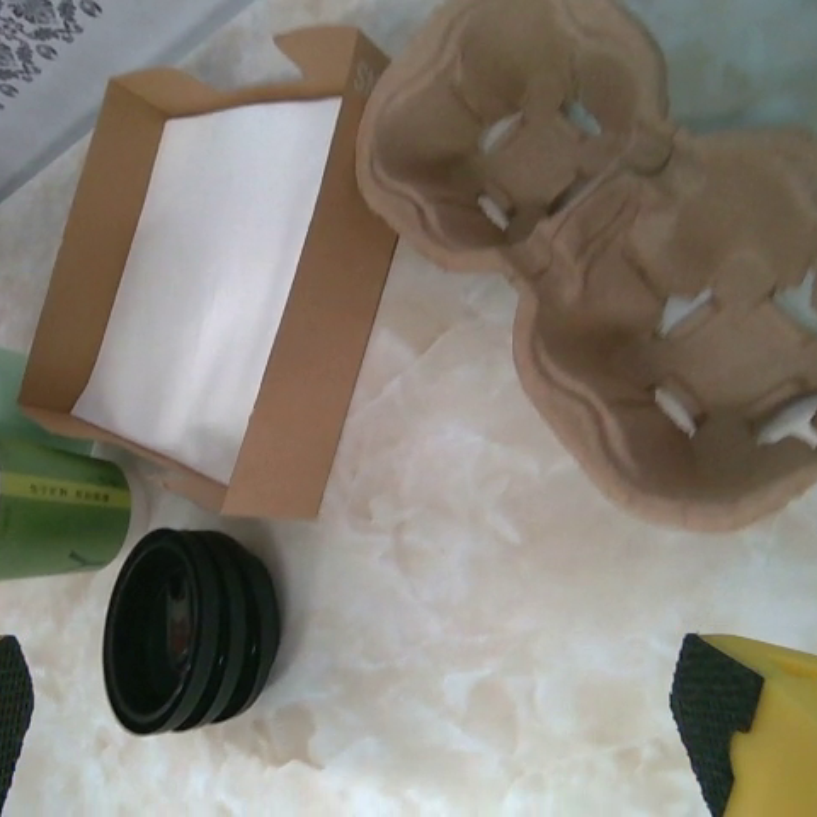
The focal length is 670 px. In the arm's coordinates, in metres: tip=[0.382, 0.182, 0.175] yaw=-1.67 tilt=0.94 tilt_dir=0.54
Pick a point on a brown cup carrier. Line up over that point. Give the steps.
Brown cup carrier: at (702, 279)
Where the gripper would land: (669, 621)
Error right in the image: about 0.025 m
Error up in the image: about 0.110 m
Image right, in the arm's axes = (cos(yaw), sin(yaw)) = (cos(-1.67), sin(-1.67)) = (-0.099, -0.995)
Image up, in the arm's axes = (-sin(yaw), cos(yaw)) = (0.995, -0.099)
Move = error right * image right + error up * image up = 0.025 * (-0.099, -0.995) + 0.110 * (0.995, -0.099) = (0.107, -0.036) m
Goal = tip + move = (0.382, 0.182) + (0.107, -0.036) = (0.489, 0.146) m
Distance to move = sqrt(0.107^2 + (-0.036)^2) = 0.113 m
Lined up already (within 0.02 m)? 0.113 >= 0.02, so no
